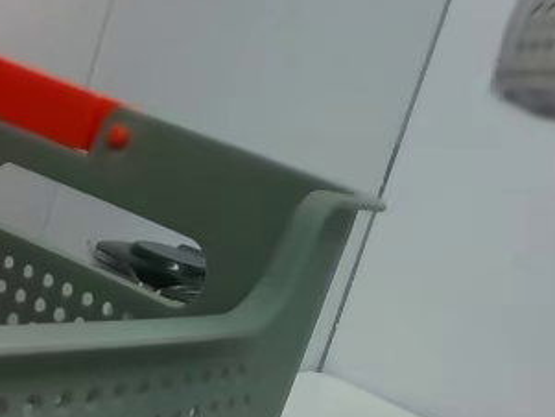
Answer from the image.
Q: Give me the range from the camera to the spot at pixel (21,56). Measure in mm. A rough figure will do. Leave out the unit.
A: 563
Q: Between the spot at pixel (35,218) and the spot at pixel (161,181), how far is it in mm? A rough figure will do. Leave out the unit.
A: 230
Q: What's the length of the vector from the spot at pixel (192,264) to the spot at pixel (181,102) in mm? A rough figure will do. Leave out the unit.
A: 159
